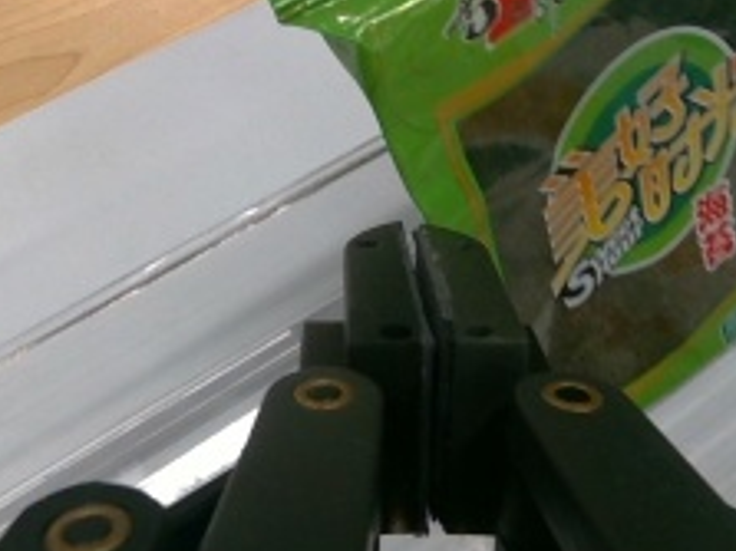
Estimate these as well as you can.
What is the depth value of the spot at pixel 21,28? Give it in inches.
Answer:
10.0in
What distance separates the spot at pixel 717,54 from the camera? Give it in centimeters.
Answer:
13.8cm
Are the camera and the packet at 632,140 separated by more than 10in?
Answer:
no
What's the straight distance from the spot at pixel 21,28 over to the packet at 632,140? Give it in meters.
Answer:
0.216m
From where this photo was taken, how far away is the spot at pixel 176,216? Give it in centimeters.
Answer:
21.0cm
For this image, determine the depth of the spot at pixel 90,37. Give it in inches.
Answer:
10.0in
